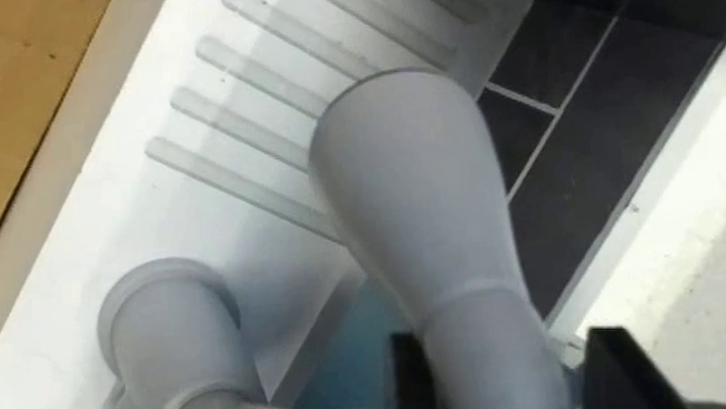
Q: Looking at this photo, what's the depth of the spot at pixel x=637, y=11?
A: The depth is 9.8 inches.
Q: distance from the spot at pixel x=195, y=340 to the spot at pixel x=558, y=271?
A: They're about 4.3 inches apart.
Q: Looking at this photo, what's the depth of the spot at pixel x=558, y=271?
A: It's about 9.7 inches away.
